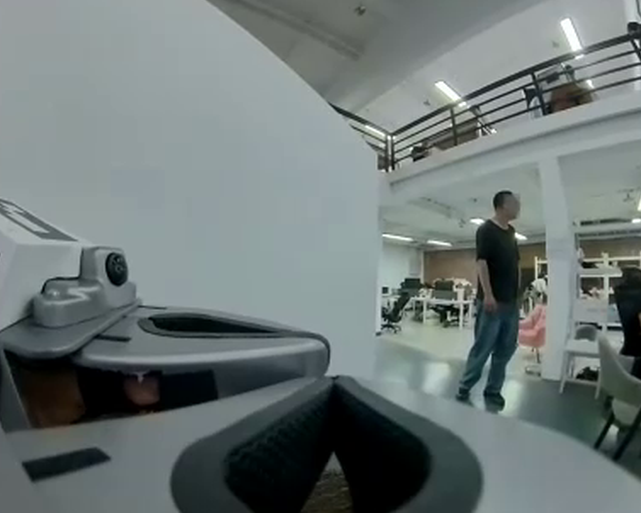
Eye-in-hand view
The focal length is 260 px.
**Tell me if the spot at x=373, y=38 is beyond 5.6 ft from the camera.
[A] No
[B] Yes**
B

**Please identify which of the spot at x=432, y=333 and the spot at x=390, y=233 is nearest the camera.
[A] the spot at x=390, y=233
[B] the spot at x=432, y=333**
B

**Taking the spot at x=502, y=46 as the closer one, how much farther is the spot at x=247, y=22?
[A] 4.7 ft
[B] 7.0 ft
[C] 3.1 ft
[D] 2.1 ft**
D

